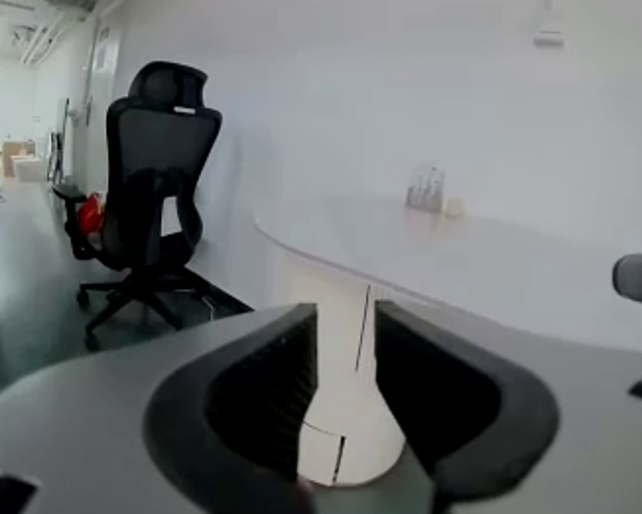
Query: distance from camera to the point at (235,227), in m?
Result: 1.454 metres
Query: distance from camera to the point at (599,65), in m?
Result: 0.490 metres
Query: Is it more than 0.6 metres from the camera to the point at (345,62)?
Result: yes
